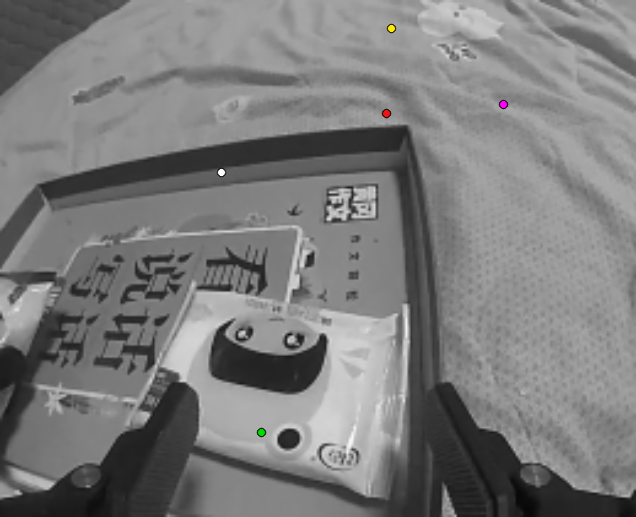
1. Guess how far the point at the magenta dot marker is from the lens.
28.2 cm
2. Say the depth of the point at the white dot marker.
28.7 cm
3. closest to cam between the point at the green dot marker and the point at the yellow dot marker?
the point at the green dot marker
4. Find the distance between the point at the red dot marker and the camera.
30.0 cm
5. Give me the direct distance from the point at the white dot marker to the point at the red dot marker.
12.6 cm
